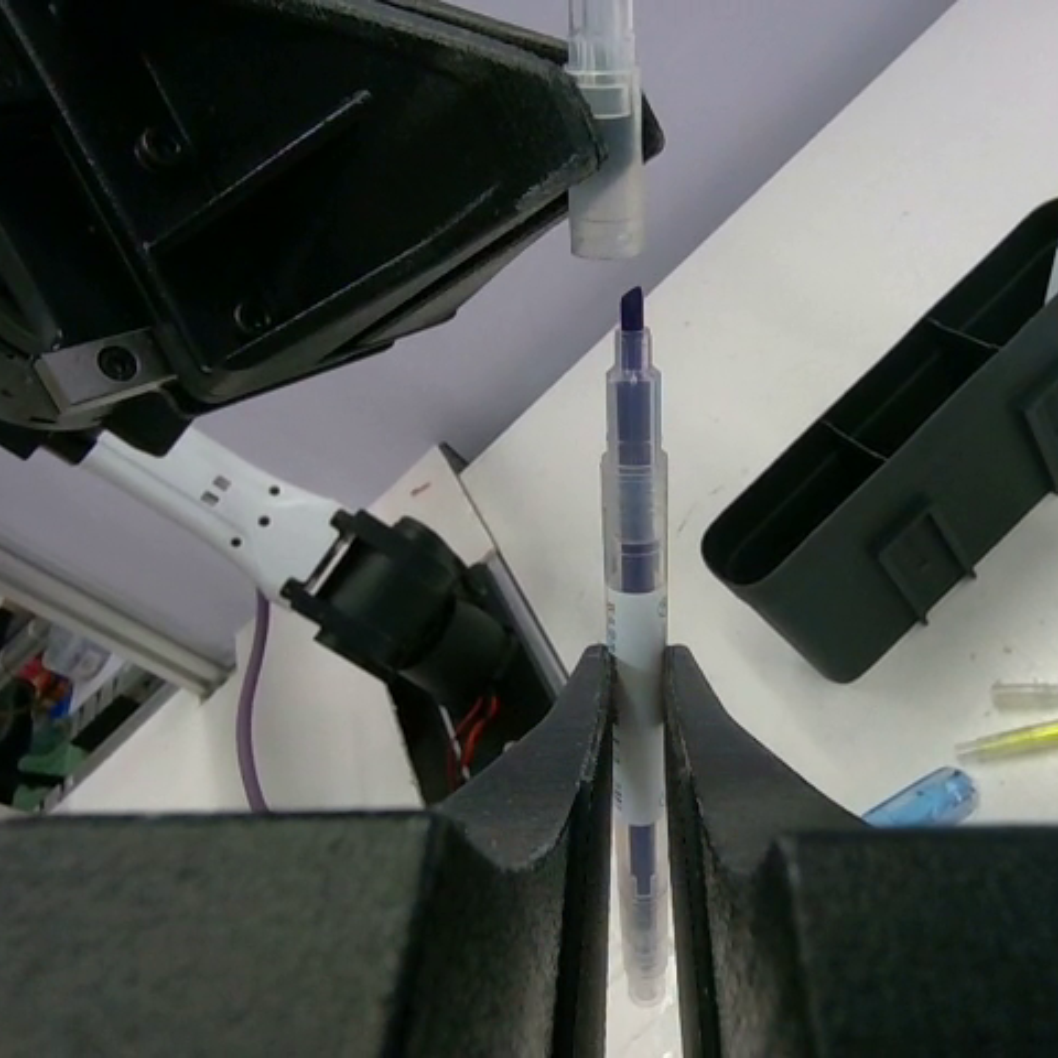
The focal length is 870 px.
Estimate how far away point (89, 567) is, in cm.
72.4
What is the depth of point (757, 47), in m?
0.743
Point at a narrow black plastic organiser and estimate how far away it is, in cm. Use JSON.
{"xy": [973, 419], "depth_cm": 37.5}
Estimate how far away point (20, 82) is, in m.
0.131
